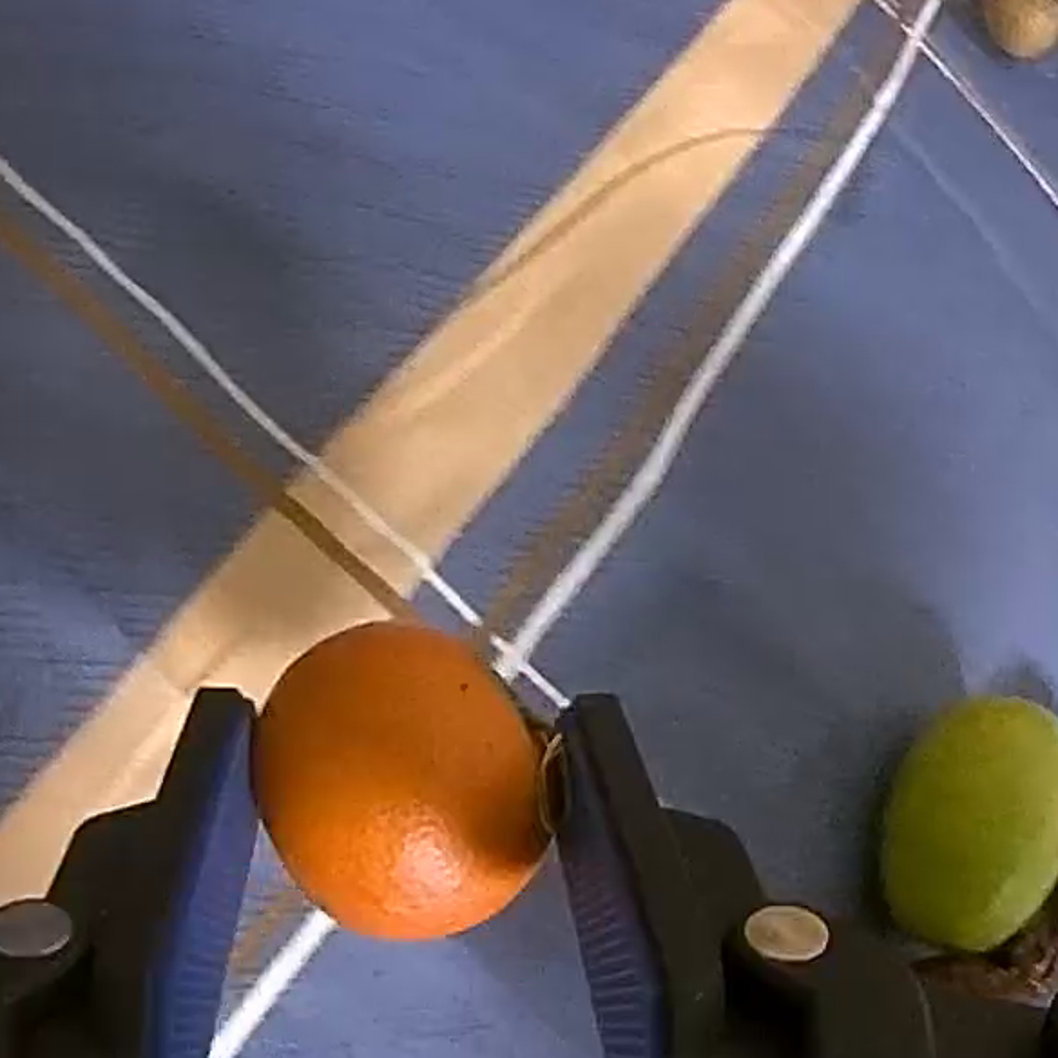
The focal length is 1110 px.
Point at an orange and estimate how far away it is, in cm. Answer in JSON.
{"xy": [397, 792], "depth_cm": 10.5}
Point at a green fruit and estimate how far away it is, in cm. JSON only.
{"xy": [982, 808], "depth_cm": 17.4}
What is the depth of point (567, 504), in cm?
19.1
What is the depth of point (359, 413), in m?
0.18
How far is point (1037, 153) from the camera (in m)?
0.29
